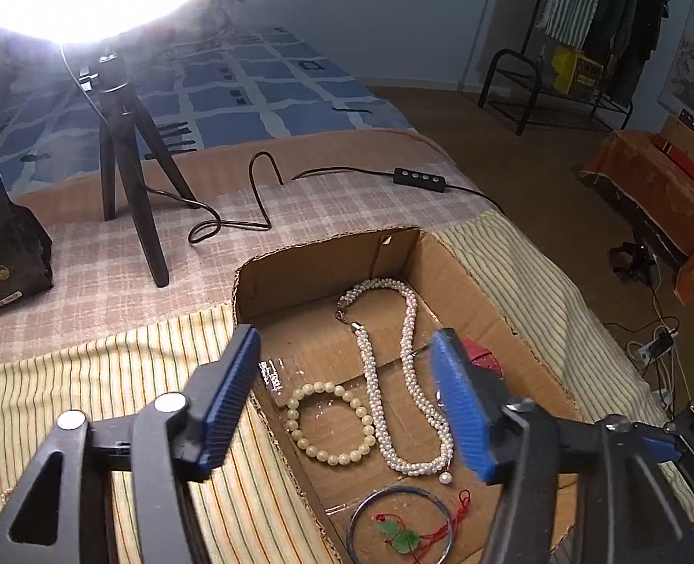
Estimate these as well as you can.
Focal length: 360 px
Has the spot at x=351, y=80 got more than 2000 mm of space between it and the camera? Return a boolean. false
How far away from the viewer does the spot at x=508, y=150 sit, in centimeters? The depth is 141.3 cm.
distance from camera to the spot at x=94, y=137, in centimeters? Estimated at 45.8 cm.
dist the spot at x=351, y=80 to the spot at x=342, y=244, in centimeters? About 67.4 cm.
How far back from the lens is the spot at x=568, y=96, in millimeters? Looks like 1582 mm.
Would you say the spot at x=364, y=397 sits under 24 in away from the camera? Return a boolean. true
